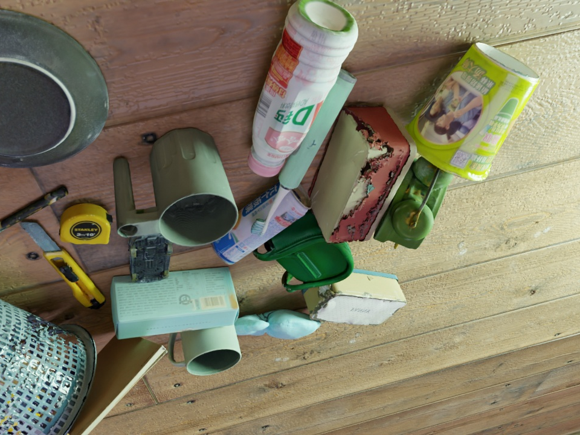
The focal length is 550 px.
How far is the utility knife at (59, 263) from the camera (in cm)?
72.6
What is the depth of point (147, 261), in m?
0.713
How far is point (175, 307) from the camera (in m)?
0.768
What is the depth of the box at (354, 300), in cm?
94.0
